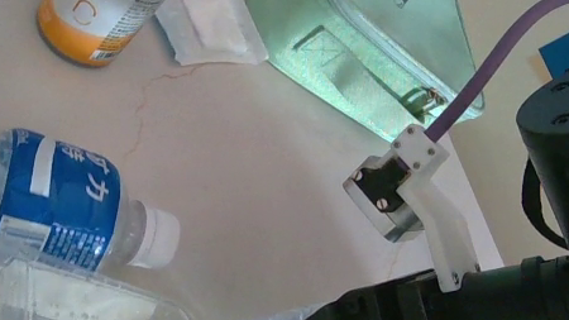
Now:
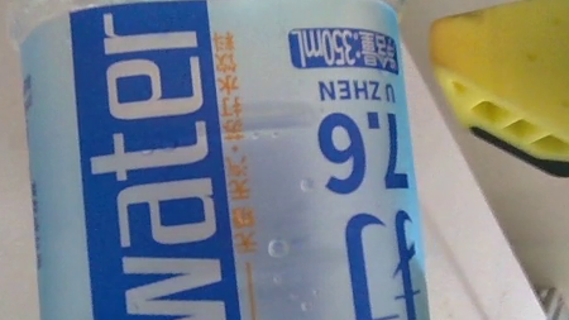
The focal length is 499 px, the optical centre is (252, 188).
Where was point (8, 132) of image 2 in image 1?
[201, 207]
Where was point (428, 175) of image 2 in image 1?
hidden
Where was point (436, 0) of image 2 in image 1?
[502, 156]
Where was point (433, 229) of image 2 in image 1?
out of view
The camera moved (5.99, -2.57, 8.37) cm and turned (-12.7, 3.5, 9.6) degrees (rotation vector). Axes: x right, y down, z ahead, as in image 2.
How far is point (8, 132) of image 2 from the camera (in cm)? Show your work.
Same point in image 1: (201, 207)
Lens distortion: small
Corrected for the turn = (201, 207) rotated by (12.7, -3.5, -9.6) degrees = (164, 107)
Parallax in x = 164 - 8 = 156 px
Pixels from centre = 164 - 252 = -88 px
Depth = (focal length * move right - pixels from centre * move ahead) / parallax = (499 * 5.99 - (-88) * 8.37) / 156 = (2989.01 - (-736.56)) / 156 = 3725.57 / 156 = 23.9 cm
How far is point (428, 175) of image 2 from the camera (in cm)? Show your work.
Same point in image 1: hidden, so can't triangulate
Estimated depth ~ 49.3 cm
